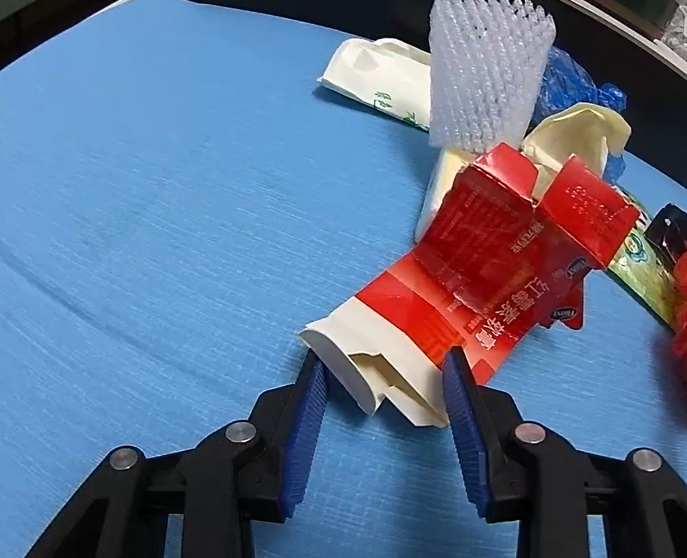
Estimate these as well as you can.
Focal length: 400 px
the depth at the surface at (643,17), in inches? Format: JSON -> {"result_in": 9.5}
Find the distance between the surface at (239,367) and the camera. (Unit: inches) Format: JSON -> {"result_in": 4.9}
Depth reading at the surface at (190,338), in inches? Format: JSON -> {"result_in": 5.0}
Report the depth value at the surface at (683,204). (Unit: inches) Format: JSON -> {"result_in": 10.1}
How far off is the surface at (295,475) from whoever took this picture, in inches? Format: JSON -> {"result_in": 2.9}
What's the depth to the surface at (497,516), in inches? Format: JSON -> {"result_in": 2.5}
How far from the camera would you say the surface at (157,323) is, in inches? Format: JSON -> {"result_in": 5.0}
